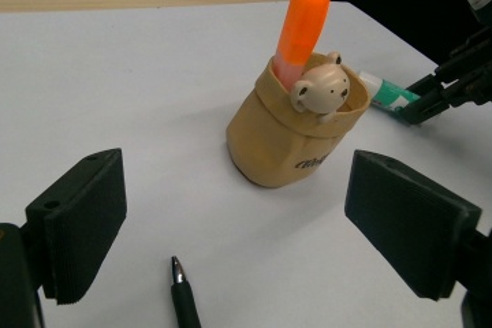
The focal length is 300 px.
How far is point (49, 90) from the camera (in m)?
0.237
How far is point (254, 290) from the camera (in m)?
0.179
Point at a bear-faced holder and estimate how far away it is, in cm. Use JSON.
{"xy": [282, 141], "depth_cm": 19.3}
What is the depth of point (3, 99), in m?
0.220
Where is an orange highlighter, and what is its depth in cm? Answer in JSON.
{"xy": [305, 21], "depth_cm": 15.5}
